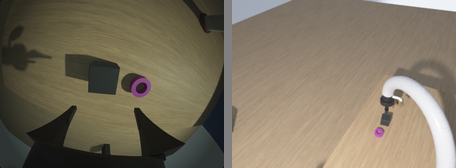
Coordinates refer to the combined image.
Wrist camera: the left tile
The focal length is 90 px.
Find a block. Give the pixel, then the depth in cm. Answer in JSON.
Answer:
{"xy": [103, 77], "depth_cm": 15.5}

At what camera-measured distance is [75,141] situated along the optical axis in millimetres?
1405

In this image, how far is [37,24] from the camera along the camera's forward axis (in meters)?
0.14

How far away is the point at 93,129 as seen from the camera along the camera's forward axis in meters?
1.23

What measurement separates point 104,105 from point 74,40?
19.2 cm

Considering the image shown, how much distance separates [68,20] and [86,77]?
15.4 cm

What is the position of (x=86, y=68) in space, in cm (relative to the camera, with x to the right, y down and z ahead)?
(-6.3, -3.7, 20.1)

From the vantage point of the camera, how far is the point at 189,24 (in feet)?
0.51

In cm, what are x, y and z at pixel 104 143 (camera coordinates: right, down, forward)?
(-14.0, 119.1, 144.3)

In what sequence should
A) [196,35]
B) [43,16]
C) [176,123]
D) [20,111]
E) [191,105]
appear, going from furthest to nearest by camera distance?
1. [20,111]
2. [176,123]
3. [191,105]
4. [196,35]
5. [43,16]

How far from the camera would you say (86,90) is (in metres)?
0.22

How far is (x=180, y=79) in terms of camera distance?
0.762 ft

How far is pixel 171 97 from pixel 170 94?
0.057ft

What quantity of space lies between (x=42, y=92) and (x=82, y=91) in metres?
0.15

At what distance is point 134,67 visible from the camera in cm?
20.8

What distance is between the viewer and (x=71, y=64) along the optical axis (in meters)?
0.19

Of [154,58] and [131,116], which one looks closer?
[154,58]

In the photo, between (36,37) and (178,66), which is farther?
(178,66)
